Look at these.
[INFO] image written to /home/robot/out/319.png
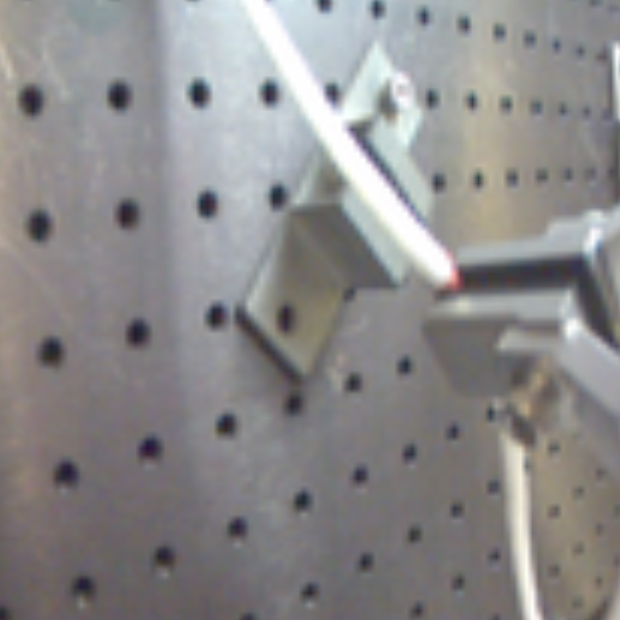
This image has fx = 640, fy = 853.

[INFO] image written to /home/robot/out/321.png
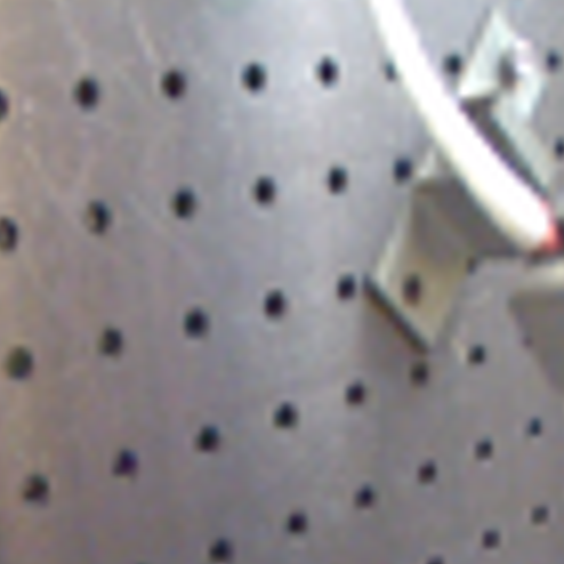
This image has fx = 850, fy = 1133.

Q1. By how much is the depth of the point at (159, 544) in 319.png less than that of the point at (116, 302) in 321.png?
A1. 1.9 in

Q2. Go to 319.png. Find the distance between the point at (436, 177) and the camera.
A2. 9.7 in

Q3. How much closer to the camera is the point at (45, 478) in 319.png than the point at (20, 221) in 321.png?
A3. 2.2 in

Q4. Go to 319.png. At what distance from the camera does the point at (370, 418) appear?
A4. 8.6 in

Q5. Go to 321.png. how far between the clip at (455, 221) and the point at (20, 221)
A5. 5.2 in

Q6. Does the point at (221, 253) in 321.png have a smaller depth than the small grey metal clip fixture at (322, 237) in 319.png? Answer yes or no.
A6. No

